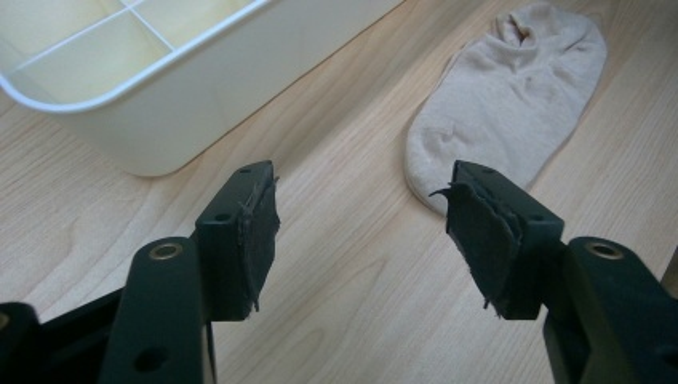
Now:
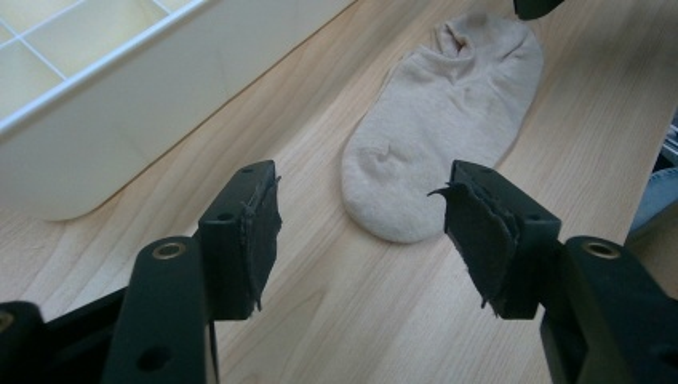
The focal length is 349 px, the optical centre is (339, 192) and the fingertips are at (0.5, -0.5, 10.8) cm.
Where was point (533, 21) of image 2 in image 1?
[596, 15]
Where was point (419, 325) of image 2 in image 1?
[475, 297]
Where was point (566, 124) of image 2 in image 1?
[626, 118]
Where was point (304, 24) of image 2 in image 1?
[373, 9]
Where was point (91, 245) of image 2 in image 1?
[175, 202]
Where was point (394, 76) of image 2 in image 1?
[456, 62]
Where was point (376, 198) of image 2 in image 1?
[438, 175]
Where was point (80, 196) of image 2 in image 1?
[167, 156]
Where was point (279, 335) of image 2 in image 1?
[343, 295]
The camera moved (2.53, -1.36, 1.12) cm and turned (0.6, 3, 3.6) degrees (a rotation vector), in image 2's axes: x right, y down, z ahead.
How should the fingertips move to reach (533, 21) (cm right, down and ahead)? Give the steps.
Match in image 1: (596, 15)
Lens distortion: small
Without the rotation = (596, 15) rotated by (-0.6, -3, -3.6) degrees = (557, 11)
Shift in x = 557 - 533 = 24 px
Pixels from centre = 557 - 339 = 218 px
Depth = (focal length * move right - pixels from centre * move ahead) / shift = (349 * 2.53 - 218 * 1.12) / 24 = (882.97 - 244.16) / 24 = 638.81 / 24 = 26.6 cm
Right of the camera: about 15.0 cm
Down from the camera: about -13.2 cm
Offset = (right, down, depth) - fingertips = (15.0, -13.2, 26.6) - (0.5, -0.5, 10.8) = (14.5, -12.7, 15.8) cm
Would the fingertips close on that exact spot? no
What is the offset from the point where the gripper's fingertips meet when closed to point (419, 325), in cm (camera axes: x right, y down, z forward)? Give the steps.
Match in image 1: (475, 297)
Lens distortion: small
Without the rotation = (475, 297) rotated by (-0.6, -3, -3.6) degrees = (461, 291)
Shift in x = 461 - 419 = 42 px
Pixels from centre = 461 - 339 = 122 px
Depth = (focal length * move right - pixels from centre * move ahead) / shift = (349 * 2.53 - 122 * 1.12) / 42 = (882.97 - 136.64) / 42 = 746.33 / 42 = 17.8 cm
Right of the camera = (x - centre x) * depth / focal length = (419 - 339) * 17.8 / 349 = 4.1 cm
Down from the camera = (y - centre y) * depth / focal length = (325 - 192) * 17.8 / 349 = 6.8 cm
Offset = (right, down, depth) - fingertips = (4.1, 6.8, 17.8) - (0.5, -0.5, 10.8) = (3.6, 7.3, 7.0) cm
Would the fingertips close on that exact spot? no
